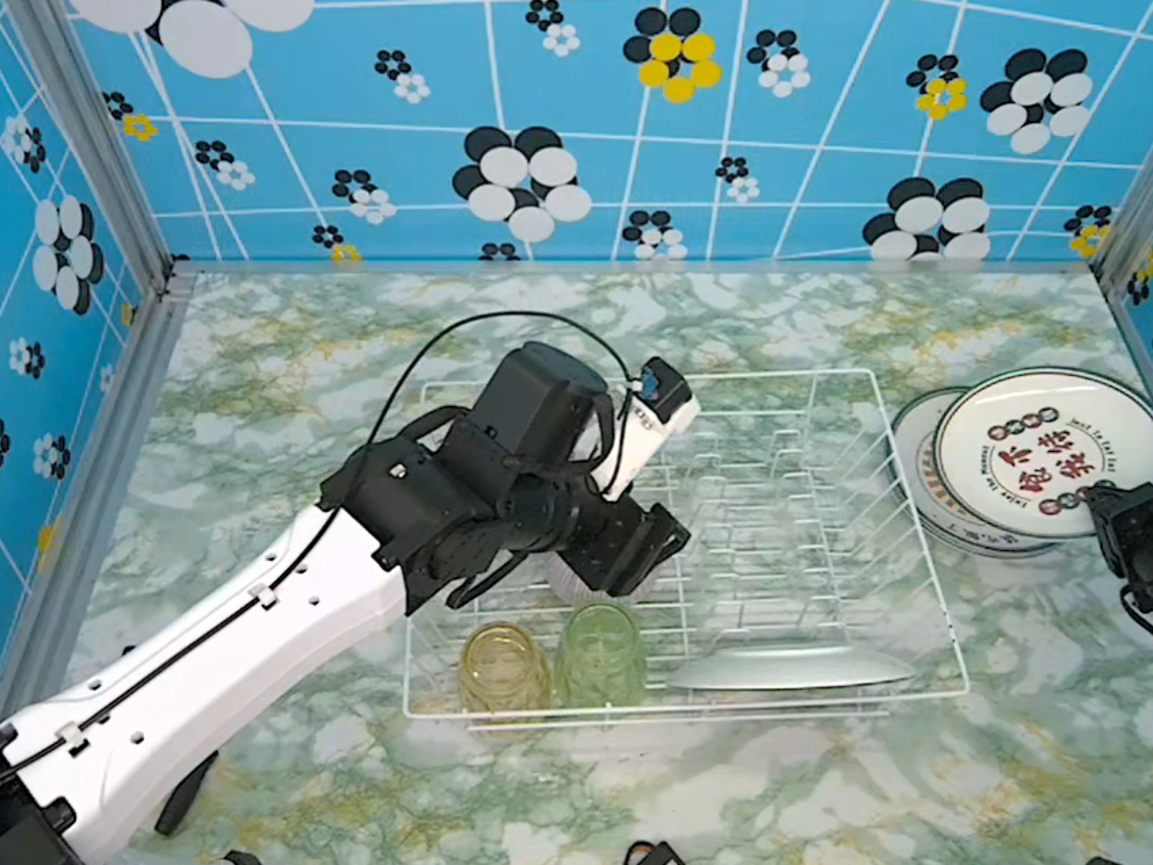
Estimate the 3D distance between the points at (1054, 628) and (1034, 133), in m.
0.540
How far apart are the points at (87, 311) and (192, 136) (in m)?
0.231
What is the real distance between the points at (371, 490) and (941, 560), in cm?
65.5
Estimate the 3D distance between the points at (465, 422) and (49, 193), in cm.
70.8
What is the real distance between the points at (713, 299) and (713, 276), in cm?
4.0
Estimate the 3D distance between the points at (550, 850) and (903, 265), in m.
0.810
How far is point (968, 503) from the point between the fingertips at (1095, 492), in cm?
10.7
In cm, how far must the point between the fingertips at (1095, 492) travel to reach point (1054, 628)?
14.6
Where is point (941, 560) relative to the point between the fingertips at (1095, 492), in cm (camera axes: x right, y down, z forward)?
-10.1, 7.8, 9.2
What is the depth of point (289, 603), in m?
0.476
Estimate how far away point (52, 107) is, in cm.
103.7
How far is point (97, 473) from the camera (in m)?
1.091
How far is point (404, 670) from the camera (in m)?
0.906
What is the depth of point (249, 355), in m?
1.149
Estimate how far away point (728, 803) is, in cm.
83.6
